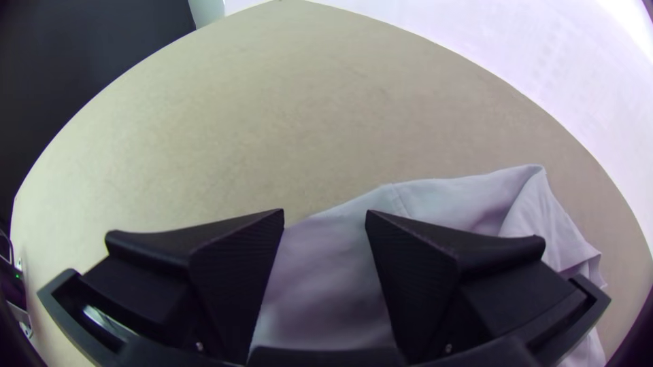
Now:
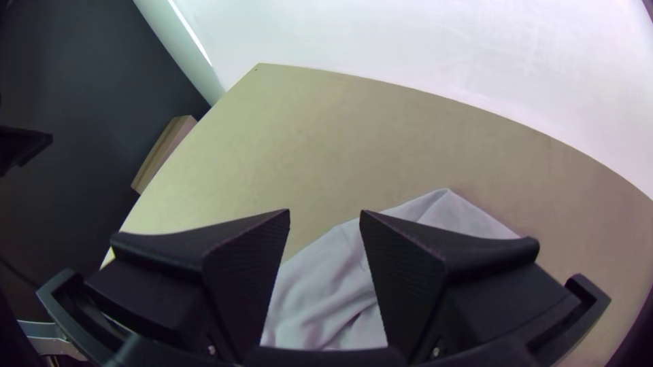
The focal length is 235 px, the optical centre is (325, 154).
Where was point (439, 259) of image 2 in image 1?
on the gripper
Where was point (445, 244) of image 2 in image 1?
on the gripper
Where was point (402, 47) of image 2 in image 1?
[473, 15]
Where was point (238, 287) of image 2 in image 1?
on the gripper
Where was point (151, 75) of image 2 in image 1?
out of view
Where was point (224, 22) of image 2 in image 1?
out of view
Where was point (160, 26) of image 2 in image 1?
out of view
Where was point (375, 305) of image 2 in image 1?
hidden
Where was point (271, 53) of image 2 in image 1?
out of view
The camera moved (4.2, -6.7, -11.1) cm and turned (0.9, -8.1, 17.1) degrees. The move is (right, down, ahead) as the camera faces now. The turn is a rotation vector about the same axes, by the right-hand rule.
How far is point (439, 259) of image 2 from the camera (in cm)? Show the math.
In image 1: it moves with the camera, so can't triangulate
Estimated depth ~ 4.3 cm
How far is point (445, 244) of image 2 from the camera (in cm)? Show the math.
In image 1: it moves with the camera, so can't triangulate
Estimated depth ~ 5.2 cm
